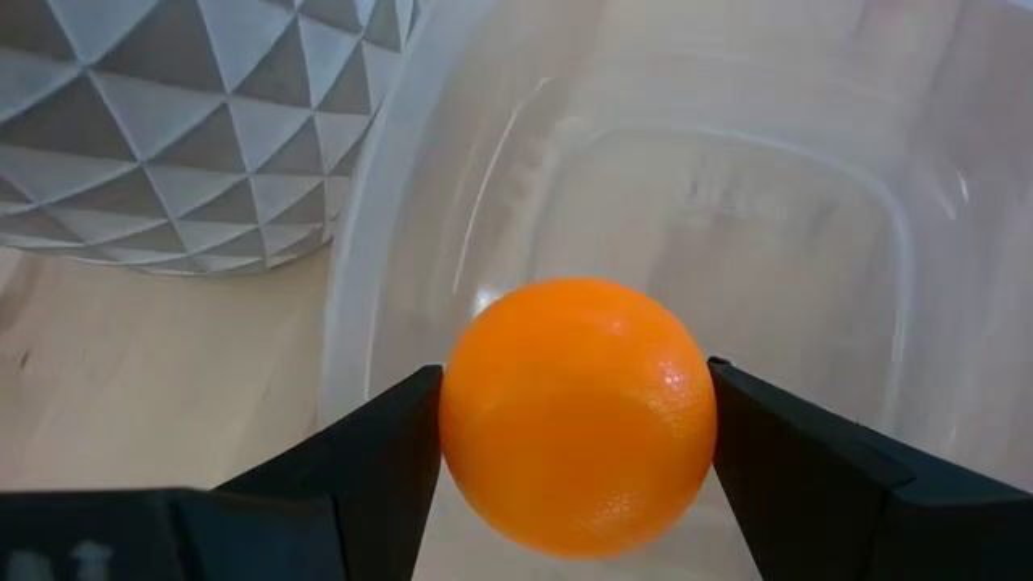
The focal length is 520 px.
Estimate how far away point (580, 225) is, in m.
0.149
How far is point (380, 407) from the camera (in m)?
0.084
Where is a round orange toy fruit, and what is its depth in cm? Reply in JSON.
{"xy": [578, 420], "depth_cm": 8.0}
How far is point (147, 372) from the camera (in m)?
0.152
